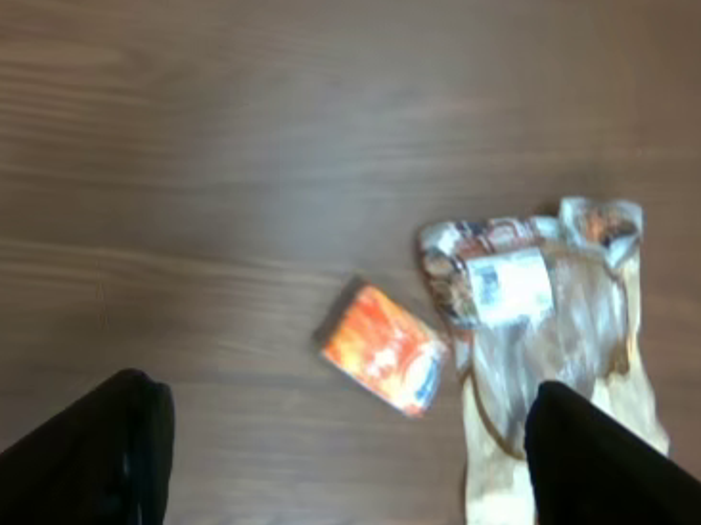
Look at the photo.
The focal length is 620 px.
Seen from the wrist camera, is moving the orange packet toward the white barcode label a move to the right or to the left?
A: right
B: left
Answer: A: right
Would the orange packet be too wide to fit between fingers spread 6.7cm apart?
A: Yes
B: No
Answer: B: No
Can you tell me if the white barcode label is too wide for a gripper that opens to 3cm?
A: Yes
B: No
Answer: A: Yes
